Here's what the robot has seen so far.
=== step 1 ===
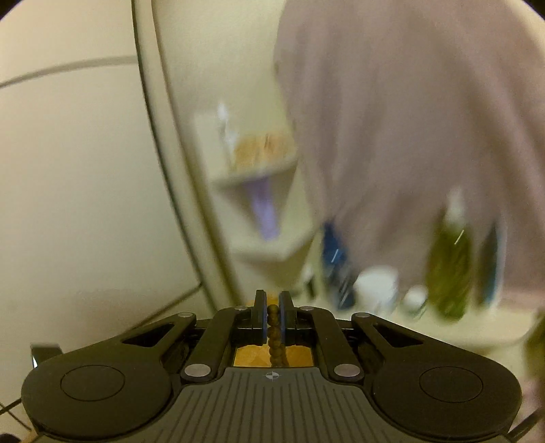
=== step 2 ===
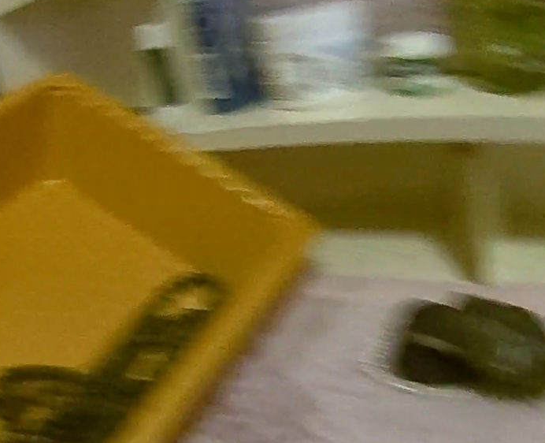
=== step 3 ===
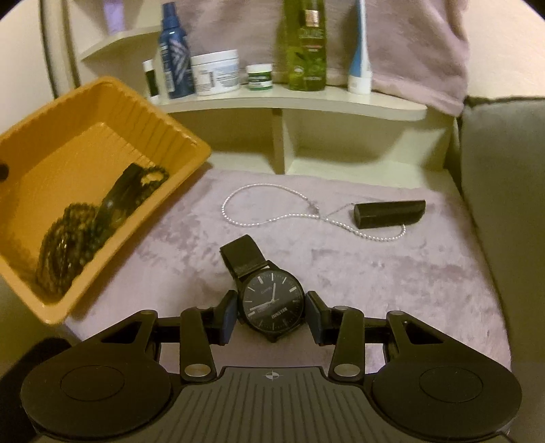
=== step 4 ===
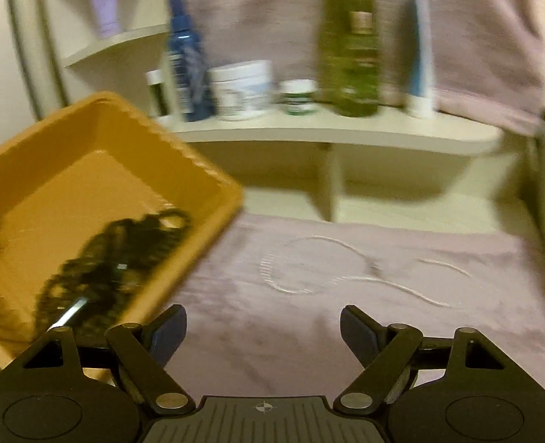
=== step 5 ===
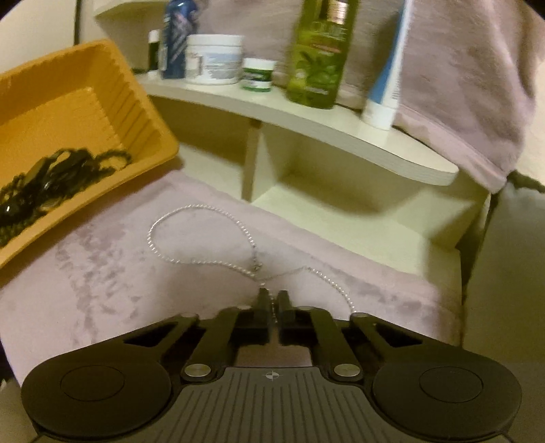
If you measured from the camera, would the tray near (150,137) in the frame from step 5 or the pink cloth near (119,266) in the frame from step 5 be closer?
the pink cloth

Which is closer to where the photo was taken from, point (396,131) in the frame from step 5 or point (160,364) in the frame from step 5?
point (160,364) in the frame from step 5

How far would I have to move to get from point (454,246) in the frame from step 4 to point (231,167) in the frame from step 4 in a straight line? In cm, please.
around 30.0 centimetres

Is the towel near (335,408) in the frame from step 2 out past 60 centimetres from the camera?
no

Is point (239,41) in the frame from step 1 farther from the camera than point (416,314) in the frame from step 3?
yes

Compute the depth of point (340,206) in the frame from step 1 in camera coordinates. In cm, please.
around 38.0 centimetres

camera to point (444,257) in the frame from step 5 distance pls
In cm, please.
around 23.7 centimetres

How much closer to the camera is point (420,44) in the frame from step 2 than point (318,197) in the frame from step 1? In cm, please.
8.6 centimetres

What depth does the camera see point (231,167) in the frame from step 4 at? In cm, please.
around 42.8 centimetres

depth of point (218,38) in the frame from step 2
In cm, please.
around 35.7 centimetres

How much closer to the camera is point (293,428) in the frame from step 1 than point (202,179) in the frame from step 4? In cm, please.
28.2 centimetres

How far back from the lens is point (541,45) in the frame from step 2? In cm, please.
around 27.1 centimetres

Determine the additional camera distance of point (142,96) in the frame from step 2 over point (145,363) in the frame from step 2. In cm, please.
around 18.9 centimetres

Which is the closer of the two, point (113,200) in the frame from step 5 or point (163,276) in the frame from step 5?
point (163,276) in the frame from step 5

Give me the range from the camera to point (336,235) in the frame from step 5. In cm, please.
around 23.5 centimetres

